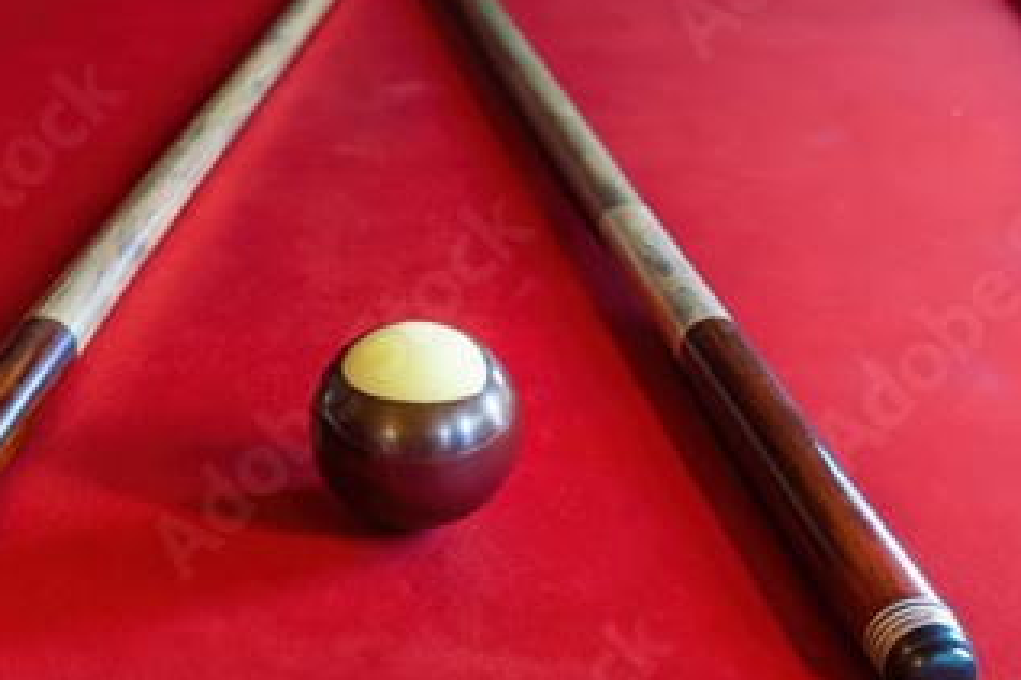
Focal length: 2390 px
The dark brown billiard ball at (x=413, y=427) vs the surface at (x=297, y=346), which is nearer the lens? Answer: dark brown billiard ball at (x=413, y=427)
what depth is the surface at (x=822, y=381) at
Use inches. Leave out the unit. Answer: 33.1
Where along the depth axis is the surface at (x=797, y=546), counting from the camera in inches? Leave out the unit. Answer: 29.4
Distance from the dark brown billiard ball at (x=413, y=427) to the surface at (x=822, y=381) in inches? Leave out the unit. Answer: 7.3
